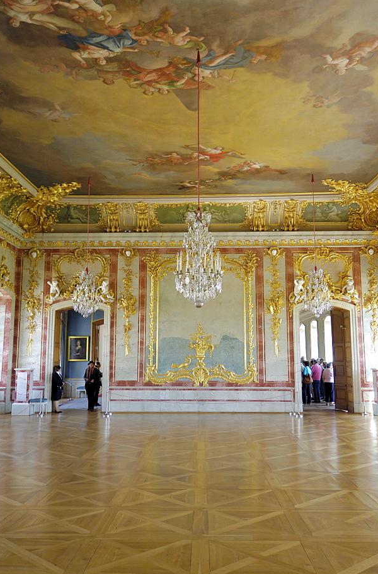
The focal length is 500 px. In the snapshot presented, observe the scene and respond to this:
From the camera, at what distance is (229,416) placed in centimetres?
1287

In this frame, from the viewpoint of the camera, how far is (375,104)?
836 centimetres

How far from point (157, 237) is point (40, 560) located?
1118 centimetres

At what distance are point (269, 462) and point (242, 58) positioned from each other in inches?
225

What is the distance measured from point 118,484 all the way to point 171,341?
818cm

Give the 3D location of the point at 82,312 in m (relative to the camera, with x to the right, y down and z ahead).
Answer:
(-2.58, 0.63, 12.23)

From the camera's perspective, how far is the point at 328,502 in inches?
204

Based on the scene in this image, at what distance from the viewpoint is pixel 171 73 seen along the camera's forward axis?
745 cm

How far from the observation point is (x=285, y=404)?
13708mm

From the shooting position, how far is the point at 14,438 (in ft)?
30.5

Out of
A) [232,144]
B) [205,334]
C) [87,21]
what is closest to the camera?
[87,21]

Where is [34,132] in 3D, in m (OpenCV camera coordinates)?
(-2.92, -2.92, 9.49)

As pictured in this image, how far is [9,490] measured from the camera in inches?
223

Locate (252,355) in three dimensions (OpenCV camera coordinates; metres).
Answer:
(1.77, 1.90, 13.92)

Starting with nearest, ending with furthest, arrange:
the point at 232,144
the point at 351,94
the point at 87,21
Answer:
1. the point at 87,21
2. the point at 351,94
3. the point at 232,144

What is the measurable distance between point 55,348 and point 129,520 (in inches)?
411

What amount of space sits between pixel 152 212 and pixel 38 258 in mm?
3555

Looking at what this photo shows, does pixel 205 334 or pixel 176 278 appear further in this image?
pixel 205 334

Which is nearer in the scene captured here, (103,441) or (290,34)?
(290,34)

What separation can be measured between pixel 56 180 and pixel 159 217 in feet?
10.7

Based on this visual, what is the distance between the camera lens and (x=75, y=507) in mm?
5039

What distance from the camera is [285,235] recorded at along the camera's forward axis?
1431 centimetres

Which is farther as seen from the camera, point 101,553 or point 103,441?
point 103,441
